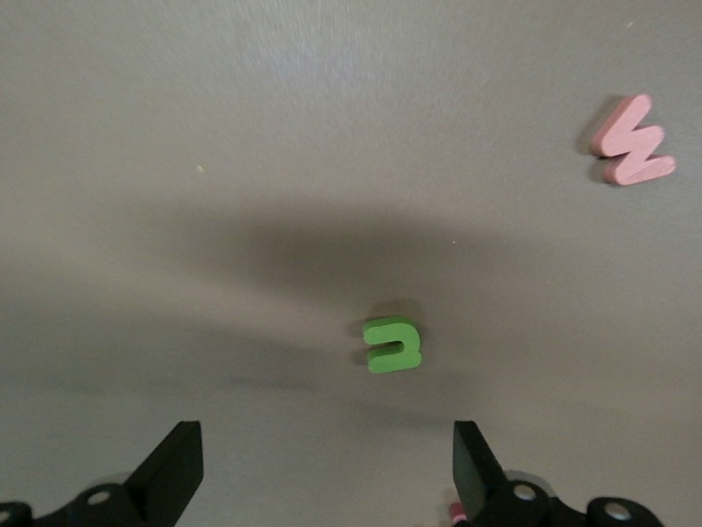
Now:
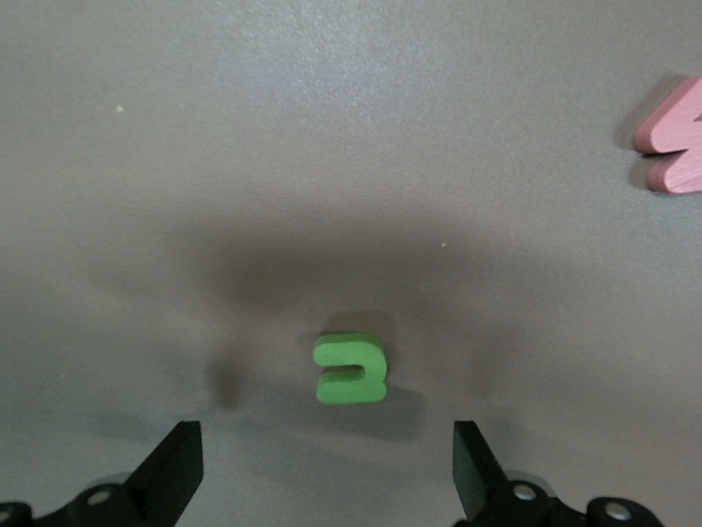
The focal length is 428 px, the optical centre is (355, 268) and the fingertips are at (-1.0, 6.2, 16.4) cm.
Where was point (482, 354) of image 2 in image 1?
[494, 327]
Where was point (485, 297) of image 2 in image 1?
[490, 279]
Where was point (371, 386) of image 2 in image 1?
[409, 356]
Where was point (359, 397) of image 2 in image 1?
[401, 365]
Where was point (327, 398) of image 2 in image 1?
[376, 369]
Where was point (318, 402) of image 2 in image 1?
[370, 372]
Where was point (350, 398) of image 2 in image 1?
[394, 367]
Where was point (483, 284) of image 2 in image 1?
[487, 268]
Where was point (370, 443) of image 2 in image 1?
[412, 401]
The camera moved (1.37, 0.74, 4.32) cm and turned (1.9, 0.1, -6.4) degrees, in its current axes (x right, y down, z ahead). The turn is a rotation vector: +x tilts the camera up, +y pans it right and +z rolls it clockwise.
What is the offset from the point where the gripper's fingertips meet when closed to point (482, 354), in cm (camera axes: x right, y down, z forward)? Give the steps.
Match in image 1: (494, 327)
Lens distortion: small
Corrected for the turn = (494, 327) rotated by (-1.9, -0.1, 6.4) degrees = (486, 357)
Shift in x = 486 - 482 = 4 px, too small to triangulate
Depth ≈ 15.2 cm
Right of the camera = (x - centre x) · depth / focal length = (482 - 355) · 15.2 / 428 = 4.5 cm
Down from the camera = (y - centre y) · depth / focal length = (354 - 268) · 15.2 / 428 = 3.1 cm
Offset = (right, down, depth) - fingertips = (4.5, 3.1, 15.2) - (-1.0, 6.2, 16.4) = (5.5, -3.1, -1.2) cm
Between the fingers? no
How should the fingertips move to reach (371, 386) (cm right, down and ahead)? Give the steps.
Match in image 1: (409, 356)
Lens distortion: small
Corrected for the turn = (409, 356) rotated by (-1.9, -0.1, 6.4) degrees = (398, 376)
Shift in x = 398 - 371 = 27 px
Pixels from centre = 398 - 355 = 43 px
Depth = (focal length · move right - pixels from centre · move ahead) / shift = (428 · 1.37 - 43 · 4.32) / 27 = (586.36 - 185.76) / 27 = 400.6 / 27 = 14.8 cm
Right of the camera = (x - centre x) · depth / focal length = (371 - 355) · 14.8 / 428 = 0.6 cm
Down from the camera = (y - centre y) · depth / focal length = (386 - 268) · 14.8 / 428 = 4.1 cm
Offset = (right, down, depth) - fingertips = (0.6, 4.1, 14.8) - (-1.0, 6.2, 16.4) = (1.6, -2.1, -1.6) cm
Between the fingers? no
